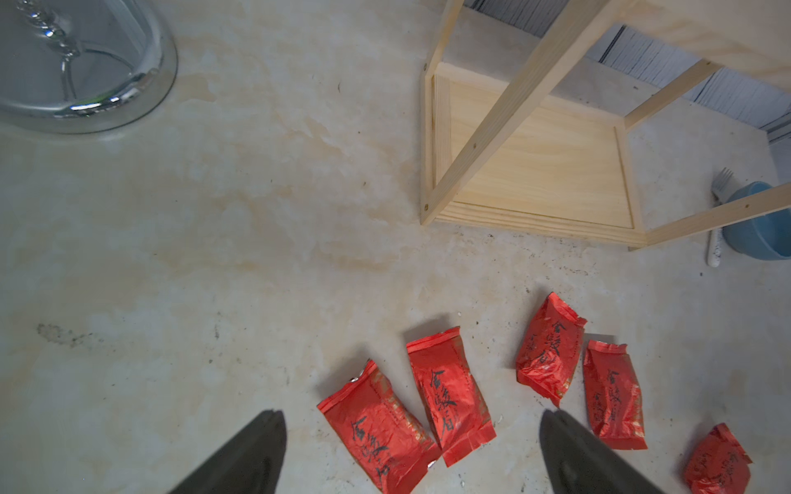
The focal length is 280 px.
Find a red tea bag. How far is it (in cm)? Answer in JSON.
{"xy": [548, 357], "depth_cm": 26.8}
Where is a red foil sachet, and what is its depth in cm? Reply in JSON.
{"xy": [718, 470], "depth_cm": 30.1}
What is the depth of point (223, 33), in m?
0.275
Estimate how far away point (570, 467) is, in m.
0.075
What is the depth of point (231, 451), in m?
0.071
